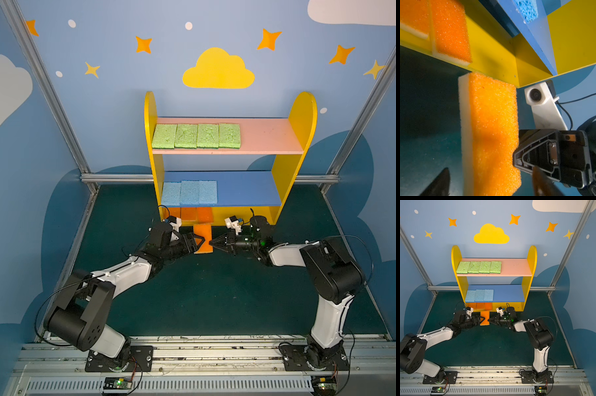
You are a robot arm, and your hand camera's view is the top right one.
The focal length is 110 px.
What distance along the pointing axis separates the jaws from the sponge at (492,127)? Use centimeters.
2.6
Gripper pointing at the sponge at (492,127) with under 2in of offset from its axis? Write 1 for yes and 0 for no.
1
